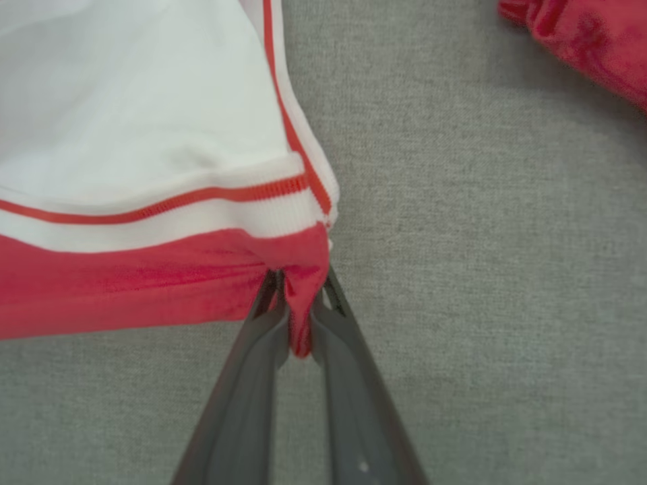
Input: camera to point (511, 83) distance pls
Give it in centimeters. A rough figure will do. Tell me briefly.
Output: Somewhere near 14 centimetres.
Input: Say the depth of point (296, 86). Give it in centimeters. A rough figure will do. Tell me briefly.
Output: Roughly 13 centimetres from the viewpoint.
Input: How far away from the viewer does point (530, 244) sit? Give it in centimeters. A rough figure will do. Tell me briefly.
Output: It's 13 centimetres away.
Input: Tell me how far into the scene point (335, 49) sits, measured from the camera. Give it in centimeters. A rough figure will do. Tell me briefly.
Output: Point (335, 49) sits about 14 centimetres away.
Input: Roughly how far is point (610, 188) from point (511, 83) in the actual scene? Give it in centimeters. A rough figure will do. Tell me briefly.
Output: Approximately 5 centimetres.
Input: Q: distance between point (335, 49) and point (623, 133)? Give it in centimeters. A rough figure will do. Tell me briefly.
Output: The distance is about 12 centimetres.
Input: Estimate the true distance between point (466, 298) and point (296, 86). Give it in centimeters. A rough figure will do. Tell me briefly.
Output: About 11 centimetres apart.
